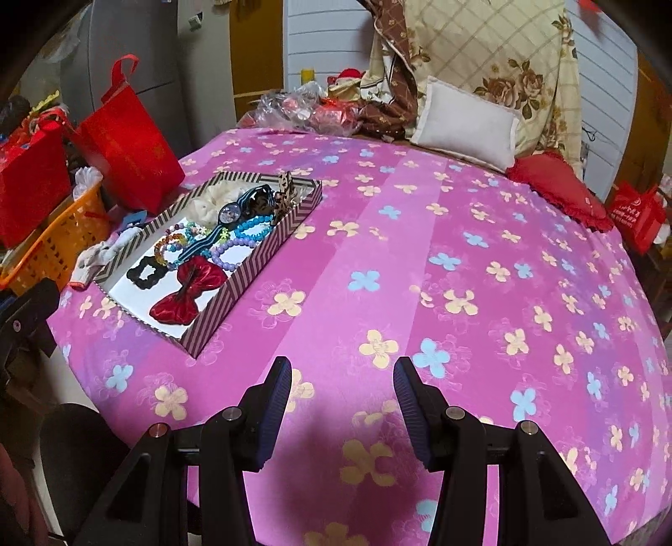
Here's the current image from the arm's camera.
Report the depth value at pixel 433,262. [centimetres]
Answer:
~32.9 centimeters.
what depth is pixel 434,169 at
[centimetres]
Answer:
~56.0 centimeters.
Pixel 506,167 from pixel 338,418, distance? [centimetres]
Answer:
~99.0 centimeters.
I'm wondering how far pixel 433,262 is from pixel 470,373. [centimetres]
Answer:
~16.0 centimeters.
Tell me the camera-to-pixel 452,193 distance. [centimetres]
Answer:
~47.4 centimeters.
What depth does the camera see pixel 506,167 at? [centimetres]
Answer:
~71.4 centimeters.
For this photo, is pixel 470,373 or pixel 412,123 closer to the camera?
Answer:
Pixel 470,373.
